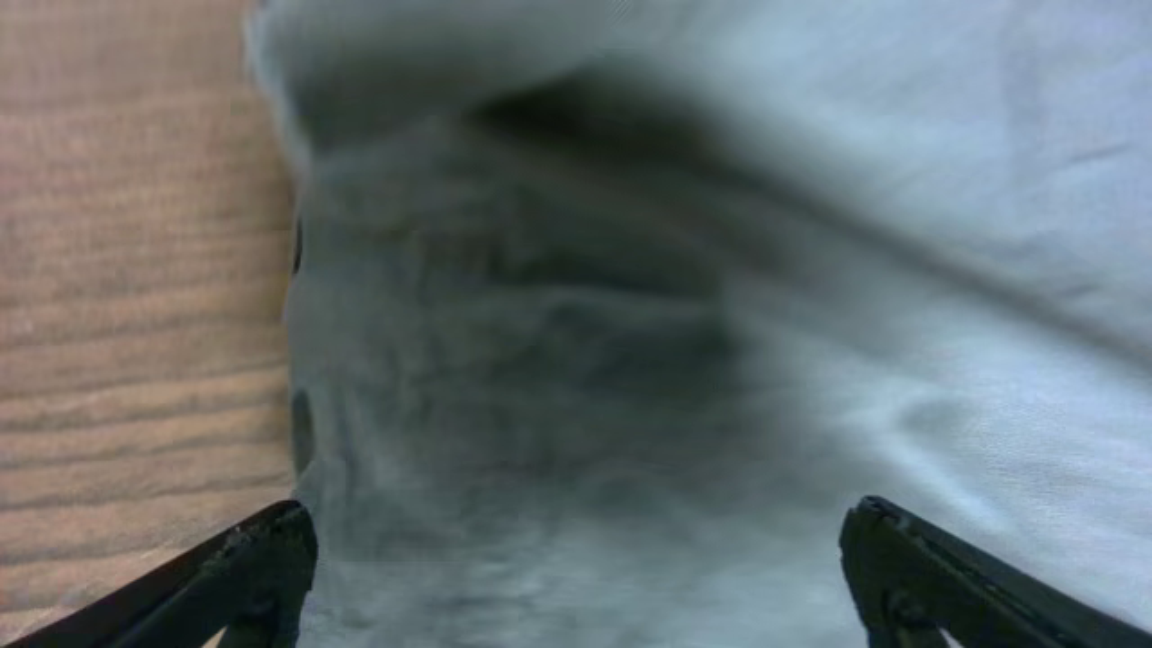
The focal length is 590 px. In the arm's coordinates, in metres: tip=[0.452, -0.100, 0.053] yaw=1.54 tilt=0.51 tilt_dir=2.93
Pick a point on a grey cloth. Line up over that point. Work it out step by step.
Grey cloth: pixel (722, 287)
Going straight down, the gripper lands at: (554, 461)
Error right in the image ~ 0.045 m
Error up in the image ~ 0.046 m
Image right, in the arm's axes = (cos(yaw), sin(yaw)) = (cos(1.54), sin(1.54)) = (0.031, 1.000)
Image up, in the arm's axes = (-sin(yaw), cos(yaw)) = (-1.000, 0.031)
Move = error right * image right + error up * image up = 0.045 * (0.031, 1.000) + 0.046 * (-1.000, 0.031) = (-0.045, 0.046) m
Target = tip + move = (0.452, -0.100) + (-0.045, 0.046) = (0.407, -0.054) m
Length of the move = sqrt((-0.045)**2 + 0.046**2) = 0.064 m
Already lined up (within 0.02 m)? 0.064 >= 0.02, so no
